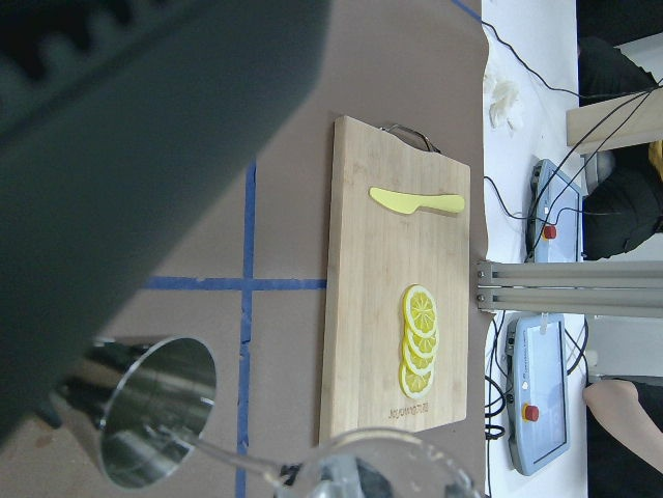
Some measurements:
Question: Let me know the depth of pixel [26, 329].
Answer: ~12.0 cm

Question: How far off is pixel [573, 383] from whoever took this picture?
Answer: ~113.4 cm

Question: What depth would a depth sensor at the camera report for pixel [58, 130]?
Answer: ~11.3 cm

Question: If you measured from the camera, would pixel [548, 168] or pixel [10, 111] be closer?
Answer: pixel [10, 111]

